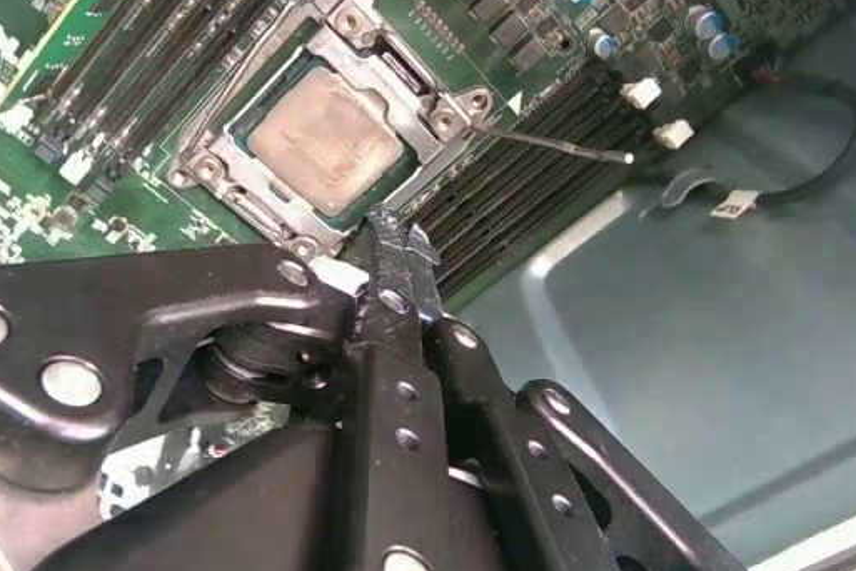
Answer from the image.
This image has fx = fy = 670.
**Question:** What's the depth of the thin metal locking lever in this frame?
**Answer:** Approximately 229 mm

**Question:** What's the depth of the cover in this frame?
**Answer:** Approximately 208 mm

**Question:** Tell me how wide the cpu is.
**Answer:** Approximately 43 mm

